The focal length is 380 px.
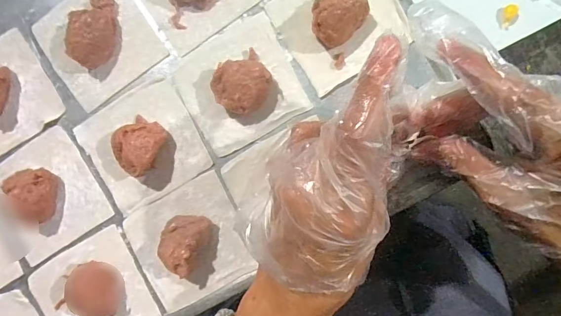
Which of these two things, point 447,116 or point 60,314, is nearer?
point 447,116

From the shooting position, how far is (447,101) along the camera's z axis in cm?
20.3

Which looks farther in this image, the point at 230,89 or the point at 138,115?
the point at 138,115

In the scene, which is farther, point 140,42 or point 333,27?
point 140,42

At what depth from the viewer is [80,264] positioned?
0.282 m

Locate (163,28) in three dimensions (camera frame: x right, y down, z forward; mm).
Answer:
(-86, -95, 276)

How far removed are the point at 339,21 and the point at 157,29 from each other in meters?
0.133

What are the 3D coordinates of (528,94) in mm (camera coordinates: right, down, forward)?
(113, -29, 171)

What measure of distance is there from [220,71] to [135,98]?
73 millimetres

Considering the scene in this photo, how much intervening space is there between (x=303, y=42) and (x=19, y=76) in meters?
0.217

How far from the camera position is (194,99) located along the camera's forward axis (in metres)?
0.275

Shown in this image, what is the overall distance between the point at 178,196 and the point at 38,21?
0.172 m

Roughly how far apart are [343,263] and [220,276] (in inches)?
4.64

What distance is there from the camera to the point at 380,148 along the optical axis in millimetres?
155

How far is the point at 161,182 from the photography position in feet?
0.911

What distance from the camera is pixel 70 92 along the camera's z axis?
0.282m

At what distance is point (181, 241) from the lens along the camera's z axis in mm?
254

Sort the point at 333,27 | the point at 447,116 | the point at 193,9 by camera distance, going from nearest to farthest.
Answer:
the point at 447,116 < the point at 333,27 < the point at 193,9

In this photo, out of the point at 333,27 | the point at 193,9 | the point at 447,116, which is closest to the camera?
the point at 447,116

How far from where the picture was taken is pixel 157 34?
27.6cm

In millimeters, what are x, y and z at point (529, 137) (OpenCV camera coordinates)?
(117, -10, 177)

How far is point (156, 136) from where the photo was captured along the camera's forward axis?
0.262m

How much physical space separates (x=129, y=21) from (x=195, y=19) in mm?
50
